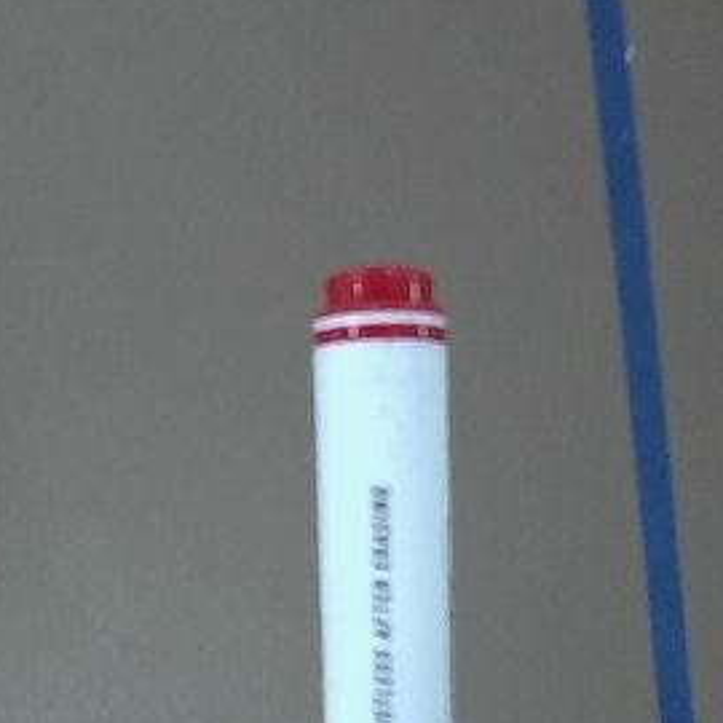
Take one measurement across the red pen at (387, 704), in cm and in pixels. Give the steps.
Physical span: about 1.3 cm
Edge pixels: (322, 705), (454, 703)
Apparent span = sqrt((454 - 322)^2 + (705 - 703)^2) = 132 px
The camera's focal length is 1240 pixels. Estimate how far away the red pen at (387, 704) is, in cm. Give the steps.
Depth = focal length * physical span / apparent span = 1240 * 1.3 / 132 = 12.2 cm
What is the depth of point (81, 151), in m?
0.39
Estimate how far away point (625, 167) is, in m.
0.35
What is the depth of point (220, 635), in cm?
41.3
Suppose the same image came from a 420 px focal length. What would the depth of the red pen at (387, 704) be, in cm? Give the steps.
Depth = focal length * physical span / apparent span = 420 * 1.3 / 132 = 4.1 cm
